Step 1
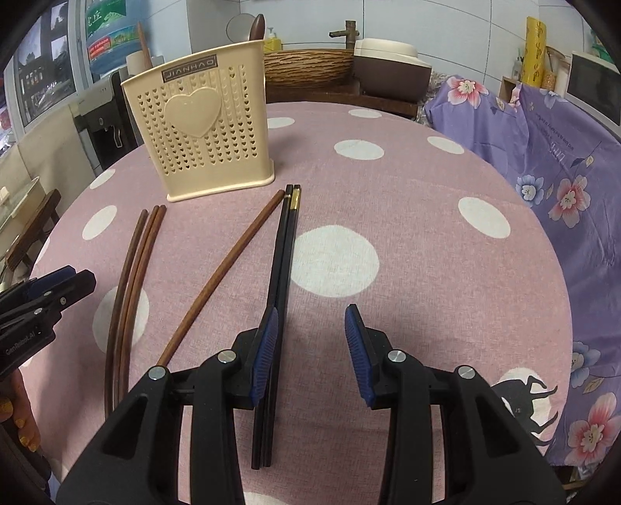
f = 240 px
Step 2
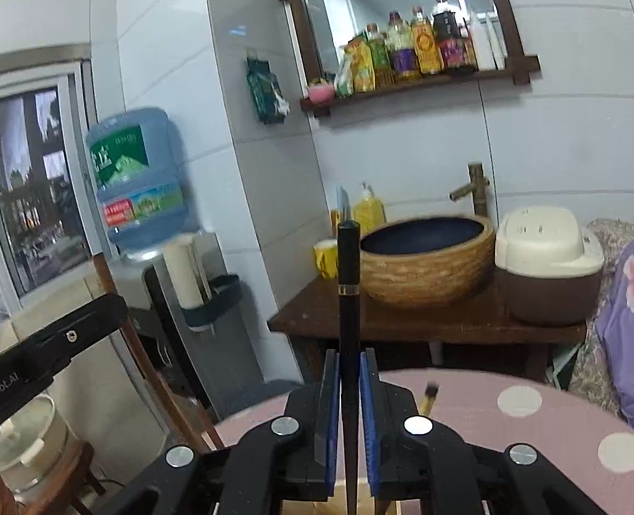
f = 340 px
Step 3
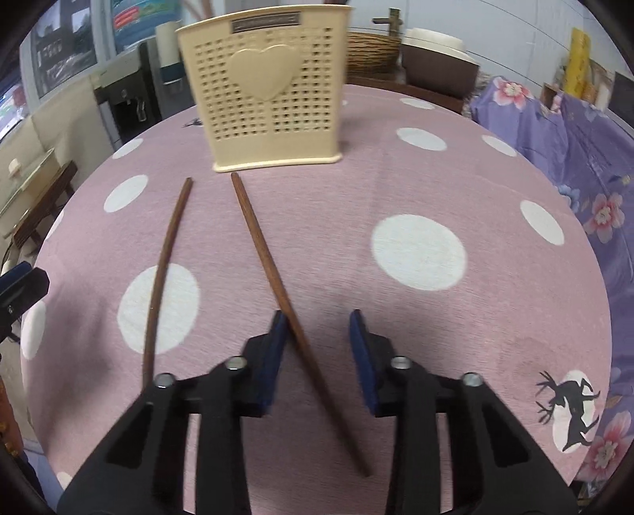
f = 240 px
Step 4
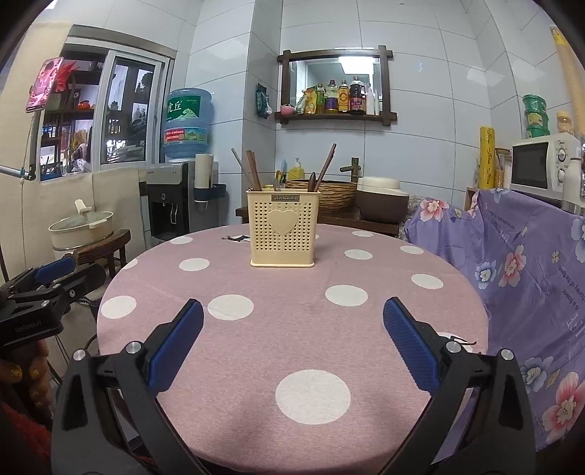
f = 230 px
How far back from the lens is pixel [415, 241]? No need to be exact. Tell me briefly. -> The photo places pixel [415, 241] at a depth of 81 centimeters.
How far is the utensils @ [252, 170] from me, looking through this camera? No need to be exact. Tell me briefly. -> Measured from the camera, the utensils @ [252, 170] are 46 centimeters away.
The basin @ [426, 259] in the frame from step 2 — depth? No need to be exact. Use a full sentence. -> Seen from the camera, the basin @ [426, 259] in the frame from step 2 lies at a depth of 68 centimeters.
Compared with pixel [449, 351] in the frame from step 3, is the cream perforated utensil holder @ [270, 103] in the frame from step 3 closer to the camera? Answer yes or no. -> no
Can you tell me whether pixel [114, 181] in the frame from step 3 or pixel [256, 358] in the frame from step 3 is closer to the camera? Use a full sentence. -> Looking at pixel [114, 181] in the frame from step 3 and pixel [256, 358] in the frame from step 3, what sits nearer the lens is pixel [256, 358] in the frame from step 3.
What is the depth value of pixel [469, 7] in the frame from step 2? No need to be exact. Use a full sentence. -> Seen from the camera, pixel [469, 7] in the frame from step 2 lies at a depth of 75 centimeters.
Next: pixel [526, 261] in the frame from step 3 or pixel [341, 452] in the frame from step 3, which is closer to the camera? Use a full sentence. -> Weighing pixel [526, 261] in the frame from step 3 against pixel [341, 452] in the frame from step 3 for camera distance, the nearer is pixel [341, 452] in the frame from step 3.
